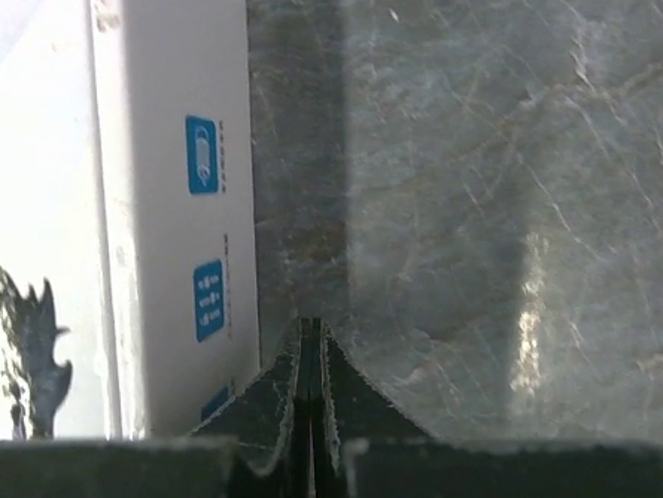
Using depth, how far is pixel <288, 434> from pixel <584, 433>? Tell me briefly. About 94 mm apart.
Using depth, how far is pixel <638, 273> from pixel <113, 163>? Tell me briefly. About 116 mm apart.
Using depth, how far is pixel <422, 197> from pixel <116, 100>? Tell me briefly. About 78 mm apart.
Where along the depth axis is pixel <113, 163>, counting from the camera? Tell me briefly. That's 90 mm.
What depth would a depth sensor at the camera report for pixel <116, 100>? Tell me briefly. The camera is 89 mm from pixel <116, 100>.
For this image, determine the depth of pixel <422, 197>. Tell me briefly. I'd say 144 mm.
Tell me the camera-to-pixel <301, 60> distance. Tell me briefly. Around 146 mm.
